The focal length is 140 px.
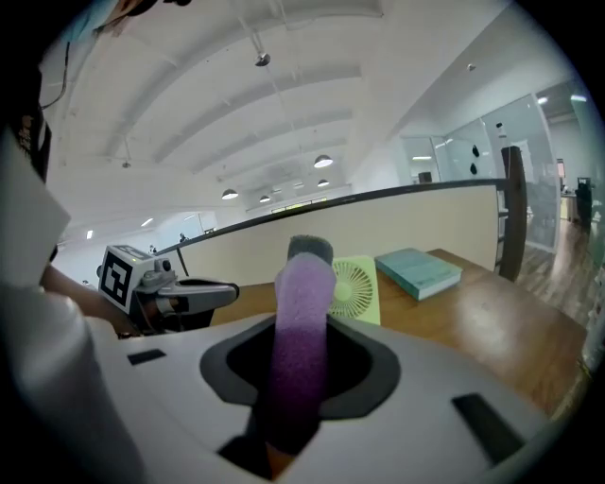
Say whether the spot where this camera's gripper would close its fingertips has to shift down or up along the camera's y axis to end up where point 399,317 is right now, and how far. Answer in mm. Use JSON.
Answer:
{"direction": "down", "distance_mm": 107}

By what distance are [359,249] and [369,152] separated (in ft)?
12.496

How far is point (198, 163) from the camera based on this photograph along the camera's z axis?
328.2 centimetres

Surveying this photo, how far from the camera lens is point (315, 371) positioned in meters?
0.066

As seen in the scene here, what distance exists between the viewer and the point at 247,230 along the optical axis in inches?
22.34

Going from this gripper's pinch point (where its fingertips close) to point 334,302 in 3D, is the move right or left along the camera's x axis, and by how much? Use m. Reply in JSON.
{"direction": "right", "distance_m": 0.063}

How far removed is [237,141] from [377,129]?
3378mm

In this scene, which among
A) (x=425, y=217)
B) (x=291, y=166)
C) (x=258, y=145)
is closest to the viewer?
(x=425, y=217)

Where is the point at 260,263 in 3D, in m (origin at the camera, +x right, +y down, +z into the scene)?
(-0.191, 0.085, 0.592)

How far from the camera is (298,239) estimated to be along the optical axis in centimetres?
12.6

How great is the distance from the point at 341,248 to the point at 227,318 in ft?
1.568

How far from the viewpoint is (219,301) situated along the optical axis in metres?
0.160

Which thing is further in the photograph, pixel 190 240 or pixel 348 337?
pixel 190 240

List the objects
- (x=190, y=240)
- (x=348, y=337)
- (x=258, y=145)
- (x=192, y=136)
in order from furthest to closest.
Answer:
(x=258, y=145)
(x=192, y=136)
(x=190, y=240)
(x=348, y=337)

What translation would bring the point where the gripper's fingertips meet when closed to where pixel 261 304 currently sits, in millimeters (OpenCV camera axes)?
(-141, 155, 344)

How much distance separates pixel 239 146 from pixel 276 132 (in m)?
1.090

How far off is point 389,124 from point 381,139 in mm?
503

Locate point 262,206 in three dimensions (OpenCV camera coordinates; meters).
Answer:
(-1.773, -1.536, 5.672)

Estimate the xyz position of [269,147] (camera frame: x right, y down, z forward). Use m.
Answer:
(-1.017, -2.765, 3.605)

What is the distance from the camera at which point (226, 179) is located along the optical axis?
4.469 m

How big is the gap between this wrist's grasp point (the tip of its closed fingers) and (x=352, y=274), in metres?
0.178

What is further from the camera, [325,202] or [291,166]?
[291,166]

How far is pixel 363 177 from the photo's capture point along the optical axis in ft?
13.338

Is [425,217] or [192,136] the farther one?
[192,136]

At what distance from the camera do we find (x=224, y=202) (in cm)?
504.0

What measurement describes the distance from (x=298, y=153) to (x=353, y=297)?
4.901 metres

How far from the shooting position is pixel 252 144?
3.311 metres
